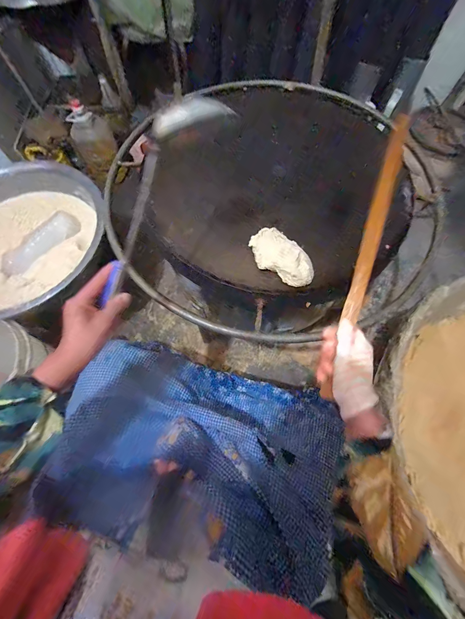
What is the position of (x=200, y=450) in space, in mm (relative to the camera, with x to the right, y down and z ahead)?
(-58, 255, 484)

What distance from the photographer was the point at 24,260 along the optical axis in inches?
32.58

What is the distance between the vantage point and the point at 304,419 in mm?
597

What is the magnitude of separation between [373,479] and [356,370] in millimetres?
131

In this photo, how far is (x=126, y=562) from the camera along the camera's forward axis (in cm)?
23.1

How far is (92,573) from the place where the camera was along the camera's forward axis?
205mm

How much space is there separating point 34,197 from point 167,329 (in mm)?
648

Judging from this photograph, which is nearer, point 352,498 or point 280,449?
point 352,498

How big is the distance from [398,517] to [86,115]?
1.526 meters

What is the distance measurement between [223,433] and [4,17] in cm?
143.6

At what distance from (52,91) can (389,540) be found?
1709 mm

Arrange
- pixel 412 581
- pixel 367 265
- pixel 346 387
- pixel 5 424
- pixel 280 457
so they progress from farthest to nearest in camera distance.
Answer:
pixel 280 457, pixel 367 265, pixel 346 387, pixel 5 424, pixel 412 581

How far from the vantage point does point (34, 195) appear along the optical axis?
3.073ft

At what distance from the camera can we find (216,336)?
40.49 inches

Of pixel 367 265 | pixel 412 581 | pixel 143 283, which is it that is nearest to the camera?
pixel 412 581

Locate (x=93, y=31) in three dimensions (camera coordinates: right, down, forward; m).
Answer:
(-0.524, -1.049, 1.015)

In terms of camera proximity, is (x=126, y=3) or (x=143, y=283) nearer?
(x=143, y=283)

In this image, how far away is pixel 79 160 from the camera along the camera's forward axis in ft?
3.978

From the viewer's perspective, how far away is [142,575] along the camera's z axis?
0.746 feet

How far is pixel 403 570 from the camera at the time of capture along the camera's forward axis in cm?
26.8

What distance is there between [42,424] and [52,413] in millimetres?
15

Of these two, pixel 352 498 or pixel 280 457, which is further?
pixel 280 457

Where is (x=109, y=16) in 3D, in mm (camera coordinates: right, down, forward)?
(-440, -1048, 960)
